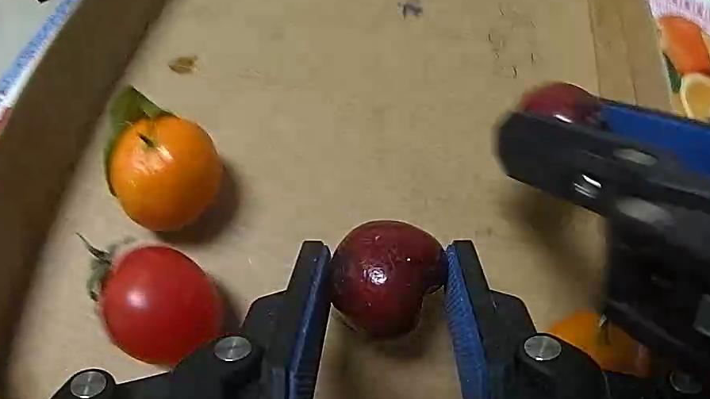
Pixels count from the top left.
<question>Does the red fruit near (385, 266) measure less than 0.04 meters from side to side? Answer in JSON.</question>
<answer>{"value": true}</answer>
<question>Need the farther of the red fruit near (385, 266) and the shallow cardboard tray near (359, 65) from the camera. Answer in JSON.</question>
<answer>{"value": "shallow cardboard tray"}</answer>
